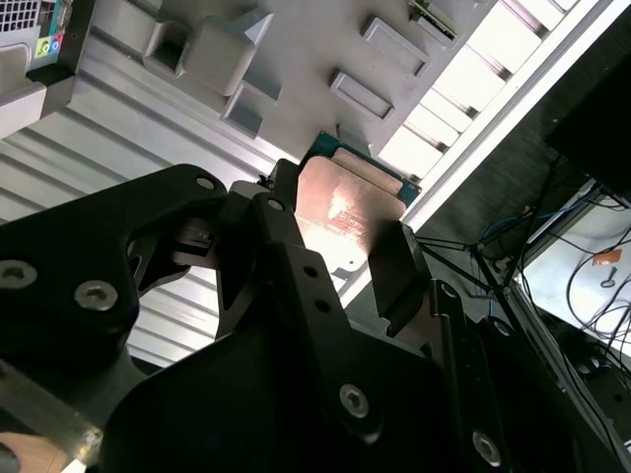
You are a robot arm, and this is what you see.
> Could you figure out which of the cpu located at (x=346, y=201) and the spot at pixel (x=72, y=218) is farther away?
the cpu located at (x=346, y=201)
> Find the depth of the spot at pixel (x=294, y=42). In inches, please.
12.4 in
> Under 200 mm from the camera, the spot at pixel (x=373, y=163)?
yes
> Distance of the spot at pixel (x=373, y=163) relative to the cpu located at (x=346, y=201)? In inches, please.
0.7 in
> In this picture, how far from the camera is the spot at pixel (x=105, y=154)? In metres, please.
0.376 m
